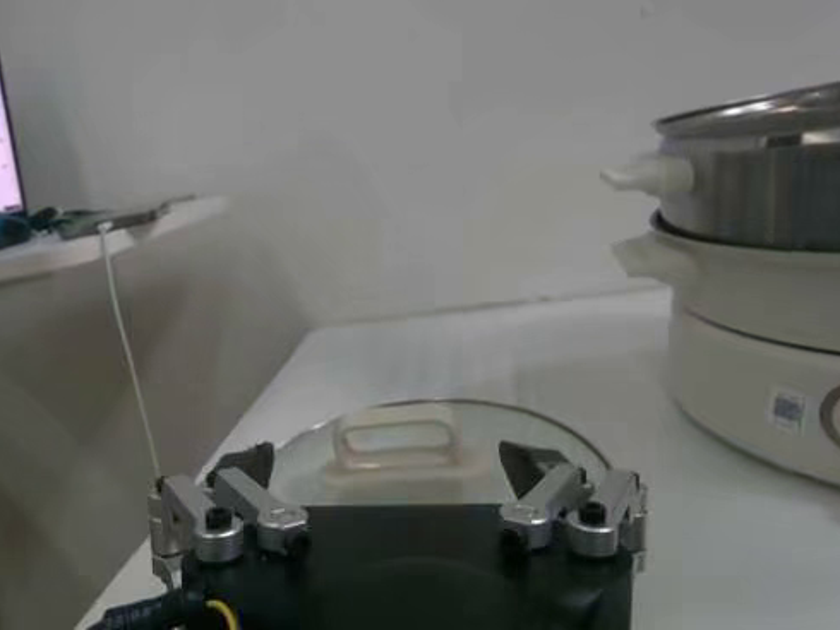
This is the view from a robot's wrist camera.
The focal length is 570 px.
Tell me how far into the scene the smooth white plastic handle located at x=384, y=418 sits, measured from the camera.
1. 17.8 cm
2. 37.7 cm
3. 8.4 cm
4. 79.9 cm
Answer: 2
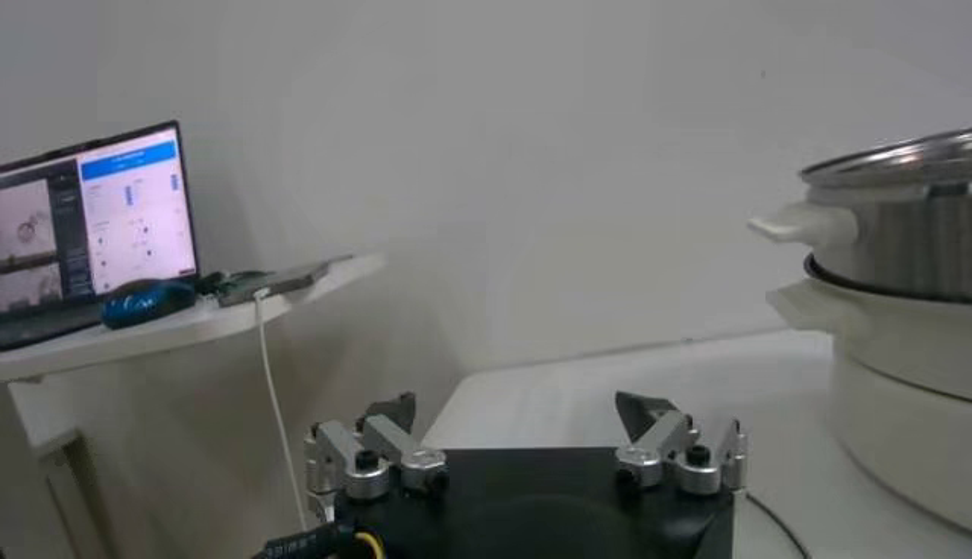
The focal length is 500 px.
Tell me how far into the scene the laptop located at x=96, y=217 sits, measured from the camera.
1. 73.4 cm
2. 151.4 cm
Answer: 1
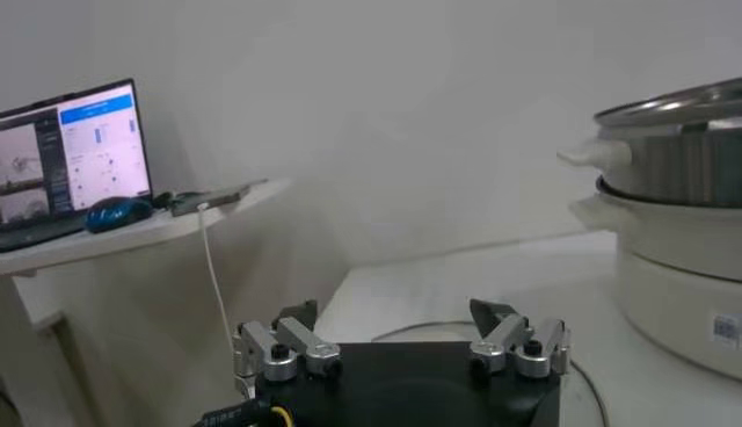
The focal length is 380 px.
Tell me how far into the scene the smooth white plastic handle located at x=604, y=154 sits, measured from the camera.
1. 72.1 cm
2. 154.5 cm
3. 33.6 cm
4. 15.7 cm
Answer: 3
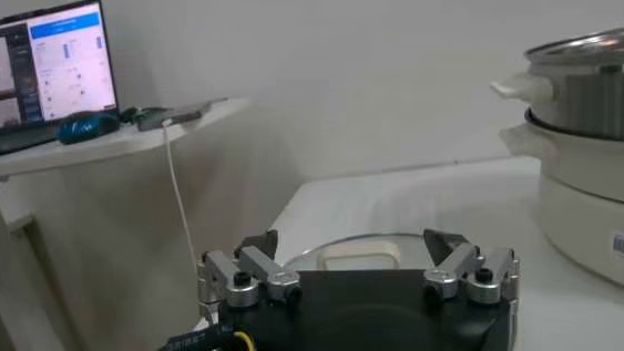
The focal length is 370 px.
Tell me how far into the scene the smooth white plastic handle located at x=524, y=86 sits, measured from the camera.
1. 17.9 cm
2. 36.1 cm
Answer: 2
